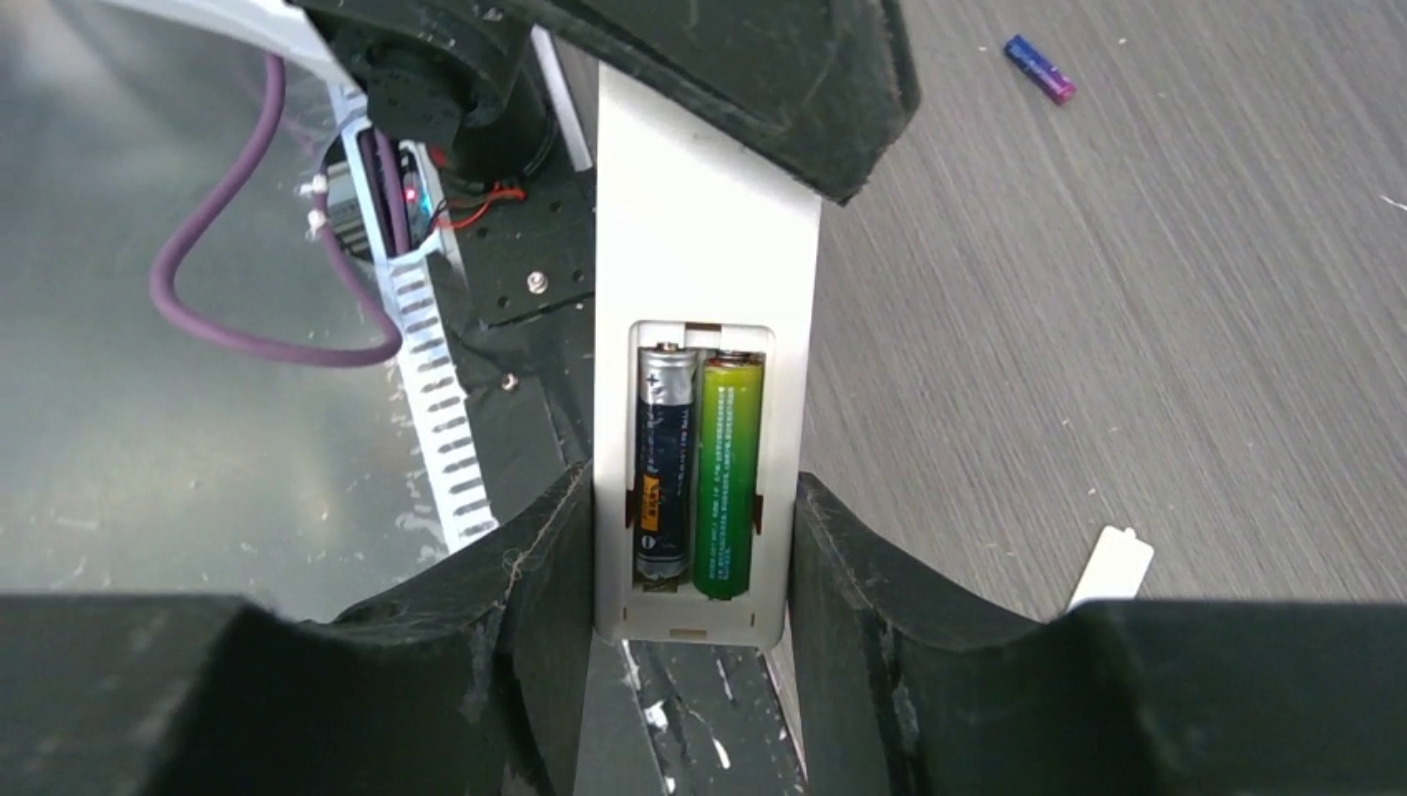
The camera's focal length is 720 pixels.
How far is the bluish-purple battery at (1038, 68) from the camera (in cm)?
38.2
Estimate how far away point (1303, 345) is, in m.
0.345
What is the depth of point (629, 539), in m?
0.129
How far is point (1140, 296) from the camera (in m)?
0.354
